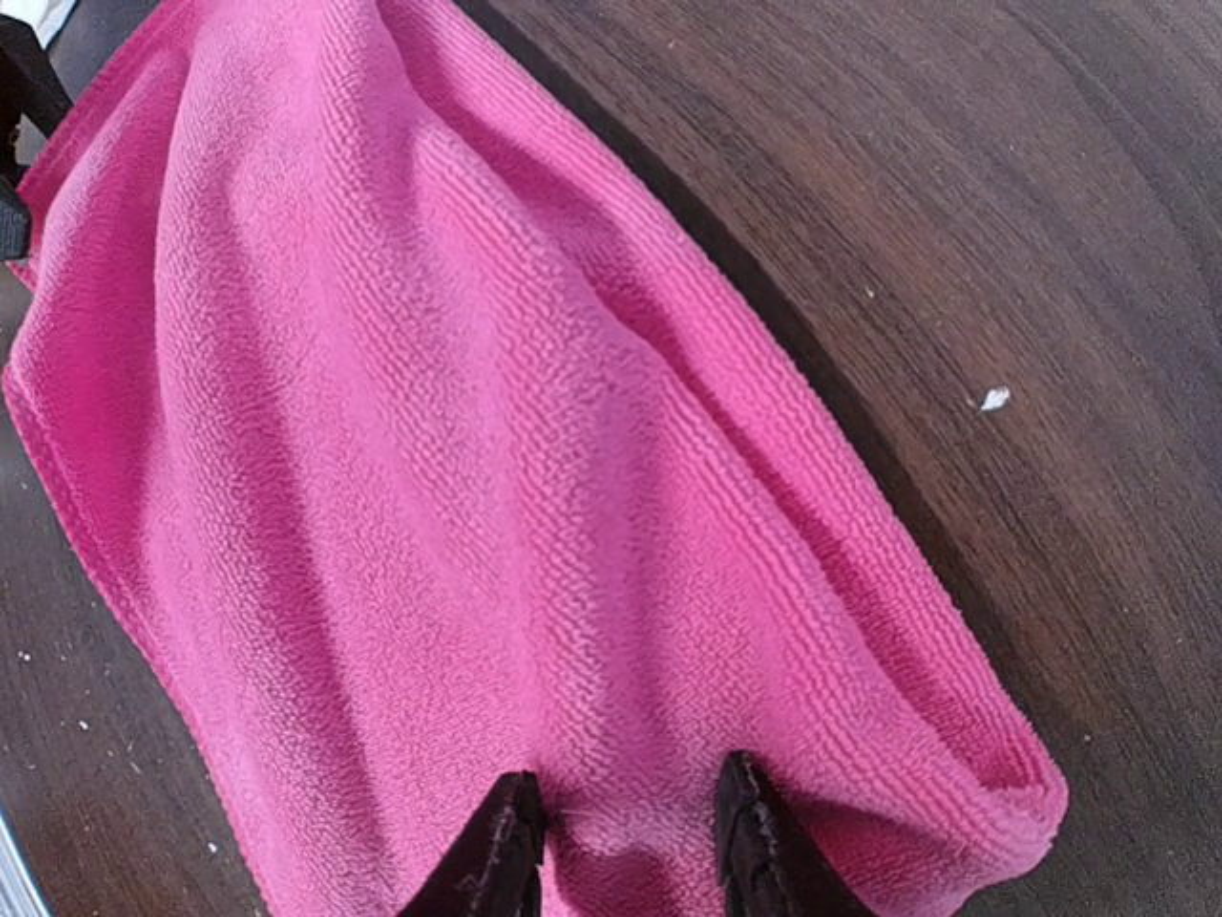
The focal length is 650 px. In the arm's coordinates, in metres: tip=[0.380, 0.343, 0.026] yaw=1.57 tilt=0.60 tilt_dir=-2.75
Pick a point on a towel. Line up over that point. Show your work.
Towel: pixel (440, 440)
Spot straight below the gripper: (631, 801)
Error right in the image: about -0.026 m
Error up in the image: about 0.057 m
Image right, in the arm's axes = (cos(yaw), sin(yaw)) = (cos(1.57), sin(1.57)) = (0.001, 1.000)
Image up, in the arm's axes = (-sin(yaw), cos(yaw)) = (-1.000, 0.001)
Move = error right * image right + error up * image up = -0.026 * (0.001, 1.000) + 0.057 * (-1.000, 0.001) = (-0.057, -0.026) m
Target = tip + move = (0.380, 0.343) + (-0.057, -0.026) = (0.323, 0.317) m
Length of the move = sqrt((-0.057)^2 + (-0.026)^2) = 0.063 m
Lined up to begin with (within 0.02 m)? 0.063 >= 0.02, so no
